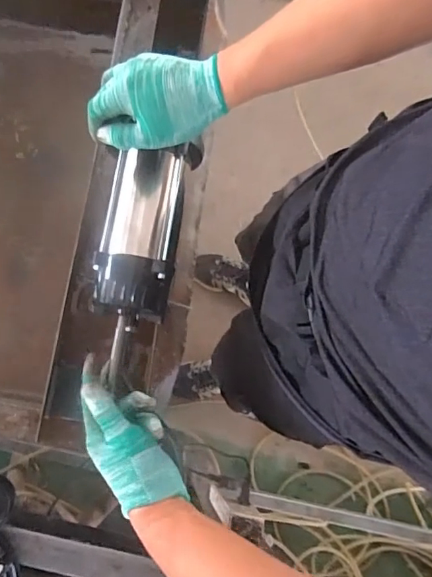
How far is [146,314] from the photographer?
512 mm

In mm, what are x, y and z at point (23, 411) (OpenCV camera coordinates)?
(-241, 151, 519)

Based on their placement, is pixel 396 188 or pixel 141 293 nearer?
pixel 396 188

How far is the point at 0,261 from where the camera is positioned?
71.3cm

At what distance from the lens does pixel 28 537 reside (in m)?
0.496

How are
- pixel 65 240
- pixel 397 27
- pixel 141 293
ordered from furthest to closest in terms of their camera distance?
pixel 65 240 → pixel 141 293 → pixel 397 27

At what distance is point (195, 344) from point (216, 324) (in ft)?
0.305

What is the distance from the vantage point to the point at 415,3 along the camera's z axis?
0.363 metres

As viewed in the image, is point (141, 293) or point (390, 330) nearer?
point (390, 330)

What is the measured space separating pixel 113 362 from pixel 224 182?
111.8 cm

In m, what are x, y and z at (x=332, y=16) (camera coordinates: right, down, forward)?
(0.088, -0.220, 0.374)

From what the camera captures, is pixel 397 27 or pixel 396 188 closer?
pixel 396 188

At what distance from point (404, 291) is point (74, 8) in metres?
0.748

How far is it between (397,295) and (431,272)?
2.5cm

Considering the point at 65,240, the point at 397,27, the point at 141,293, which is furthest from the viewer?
the point at 65,240

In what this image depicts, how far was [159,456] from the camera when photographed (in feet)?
1.416

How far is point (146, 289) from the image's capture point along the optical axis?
0.484m

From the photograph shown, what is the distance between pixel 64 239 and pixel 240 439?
80.7cm

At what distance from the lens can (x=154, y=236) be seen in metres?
0.504

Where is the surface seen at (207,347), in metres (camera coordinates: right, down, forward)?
(-0.045, 0.165, 1.318)

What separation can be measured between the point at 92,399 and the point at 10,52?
68.2 cm

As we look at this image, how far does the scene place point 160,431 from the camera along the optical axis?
1.597ft

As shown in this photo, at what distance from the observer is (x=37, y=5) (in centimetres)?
71.8
